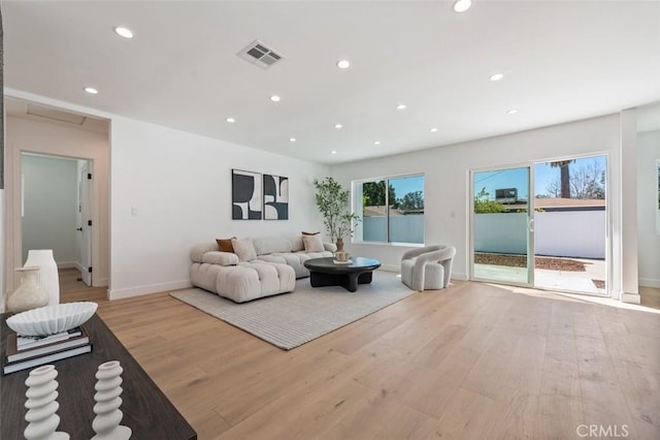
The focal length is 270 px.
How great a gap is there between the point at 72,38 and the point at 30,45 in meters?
0.44

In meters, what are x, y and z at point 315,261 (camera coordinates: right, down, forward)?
(-0.25, 0.71, 4.63)

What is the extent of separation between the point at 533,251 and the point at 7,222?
800 cm

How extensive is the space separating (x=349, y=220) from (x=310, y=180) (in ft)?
4.68

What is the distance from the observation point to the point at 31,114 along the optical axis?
13.0ft

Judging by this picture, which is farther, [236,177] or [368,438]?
[236,177]

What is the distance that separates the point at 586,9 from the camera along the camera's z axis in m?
1.98

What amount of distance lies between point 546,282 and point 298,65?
17.9 feet

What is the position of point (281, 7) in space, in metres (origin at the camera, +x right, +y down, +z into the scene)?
(-0.35, -1.50, 1.95)

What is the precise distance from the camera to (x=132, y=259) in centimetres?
405

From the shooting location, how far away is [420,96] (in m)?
3.32

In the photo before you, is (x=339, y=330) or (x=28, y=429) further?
(x=339, y=330)

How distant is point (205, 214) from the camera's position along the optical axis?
490 centimetres

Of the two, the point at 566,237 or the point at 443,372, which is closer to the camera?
the point at 443,372

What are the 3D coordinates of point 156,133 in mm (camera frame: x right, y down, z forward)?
(-2738, -1357, 4316)

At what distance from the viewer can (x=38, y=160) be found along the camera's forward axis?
20.1 ft

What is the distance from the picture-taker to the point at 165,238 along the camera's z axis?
173 inches

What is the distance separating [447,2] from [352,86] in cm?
129

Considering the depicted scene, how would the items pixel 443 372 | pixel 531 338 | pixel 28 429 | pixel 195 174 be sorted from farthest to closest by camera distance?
pixel 195 174
pixel 531 338
pixel 443 372
pixel 28 429

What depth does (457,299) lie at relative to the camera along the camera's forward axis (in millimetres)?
3895

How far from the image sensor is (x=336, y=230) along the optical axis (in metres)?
7.27

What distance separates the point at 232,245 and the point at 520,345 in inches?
158

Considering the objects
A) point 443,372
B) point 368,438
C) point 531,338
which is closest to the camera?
point 368,438
